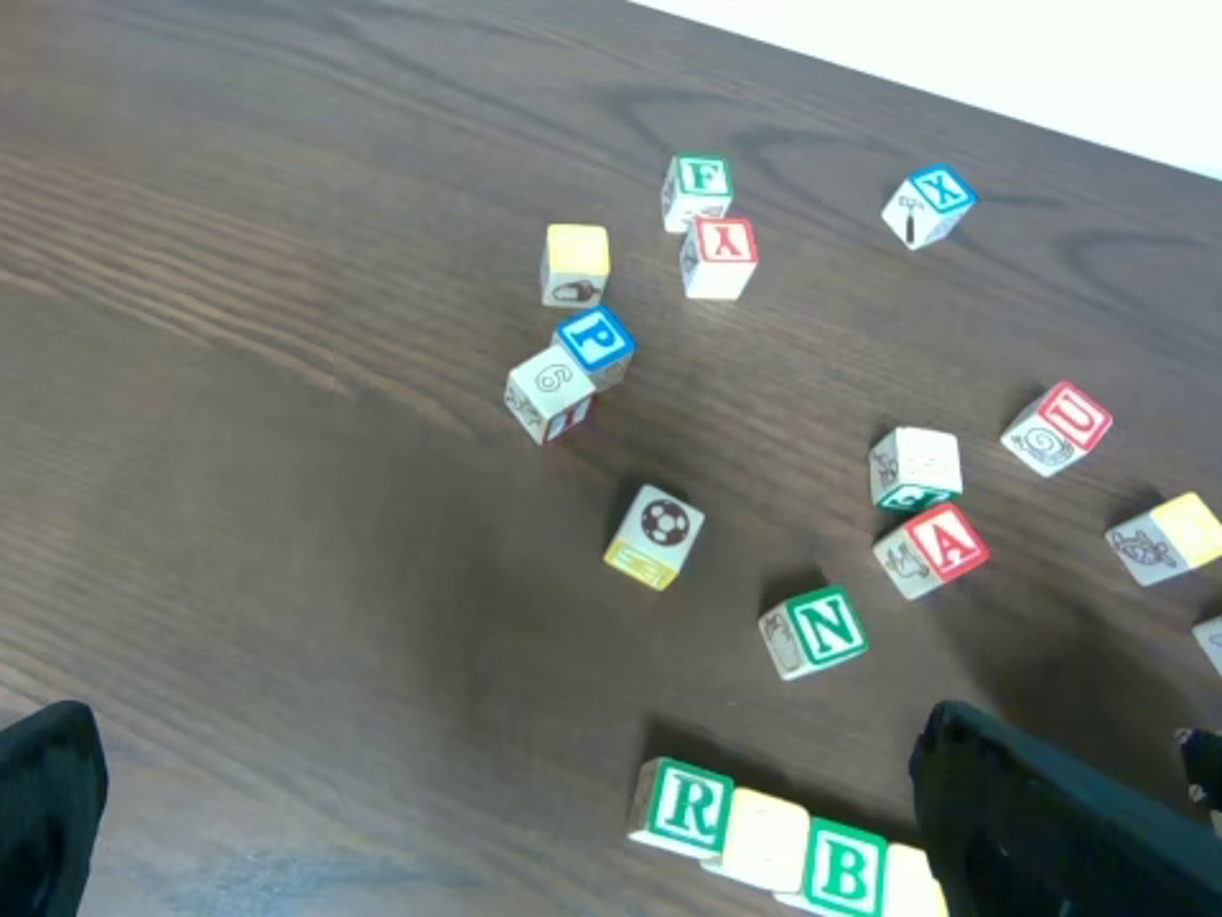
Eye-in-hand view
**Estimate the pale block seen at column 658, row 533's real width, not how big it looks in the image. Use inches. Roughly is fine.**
1 inch.

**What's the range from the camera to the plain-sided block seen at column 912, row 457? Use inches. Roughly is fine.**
15 inches.

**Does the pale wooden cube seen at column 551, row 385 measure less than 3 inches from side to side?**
Yes.

